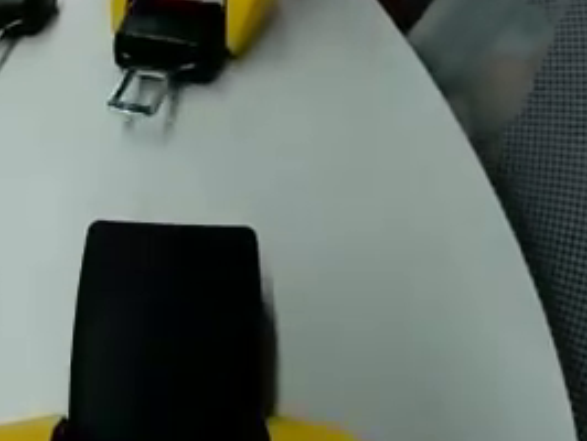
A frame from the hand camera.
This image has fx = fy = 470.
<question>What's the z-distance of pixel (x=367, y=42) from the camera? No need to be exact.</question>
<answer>0.27 m.</answer>
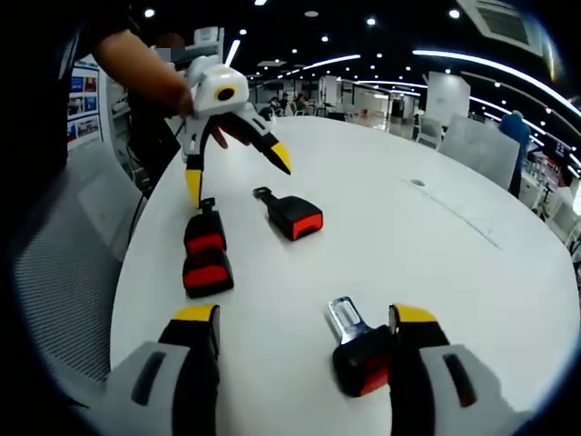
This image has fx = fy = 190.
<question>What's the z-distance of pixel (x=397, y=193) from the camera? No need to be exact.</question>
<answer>0.35 m.</answer>
